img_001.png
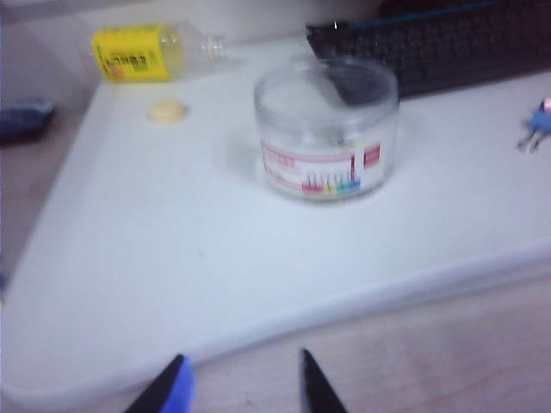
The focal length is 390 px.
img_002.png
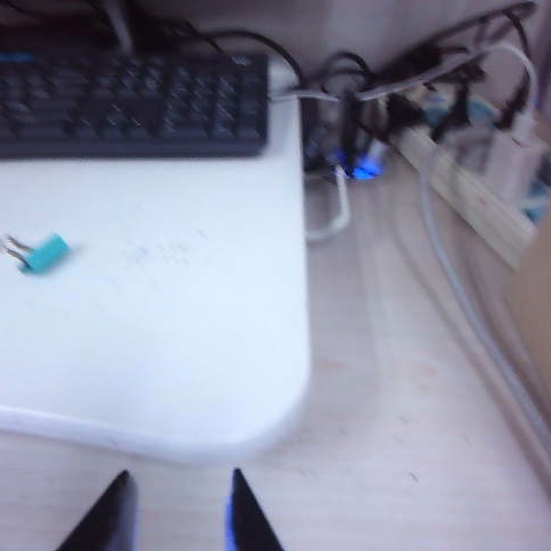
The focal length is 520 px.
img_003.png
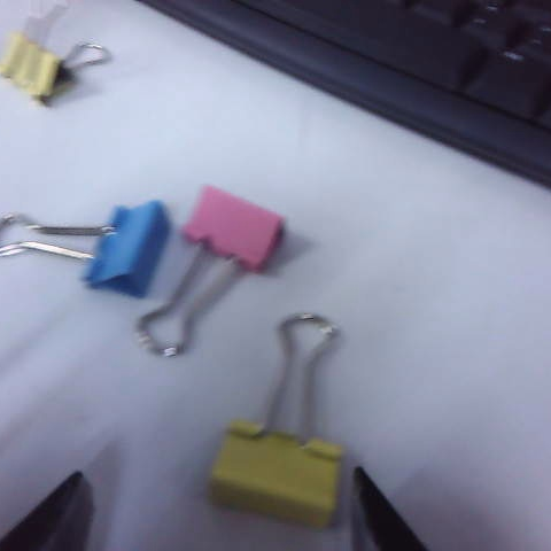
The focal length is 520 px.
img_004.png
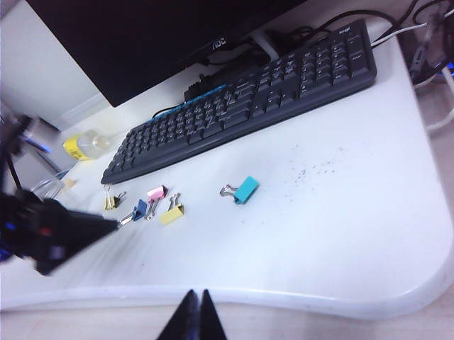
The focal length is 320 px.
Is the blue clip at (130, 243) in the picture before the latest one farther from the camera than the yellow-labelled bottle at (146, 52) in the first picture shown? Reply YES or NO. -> NO.
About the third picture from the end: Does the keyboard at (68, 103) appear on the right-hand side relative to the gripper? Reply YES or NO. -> NO.
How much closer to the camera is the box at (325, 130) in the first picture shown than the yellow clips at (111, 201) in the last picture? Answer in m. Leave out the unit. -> 0.225
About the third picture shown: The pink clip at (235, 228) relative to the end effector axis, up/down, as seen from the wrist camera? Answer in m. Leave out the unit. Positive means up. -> 0.017
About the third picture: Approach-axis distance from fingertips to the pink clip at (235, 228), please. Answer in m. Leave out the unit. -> 0.067
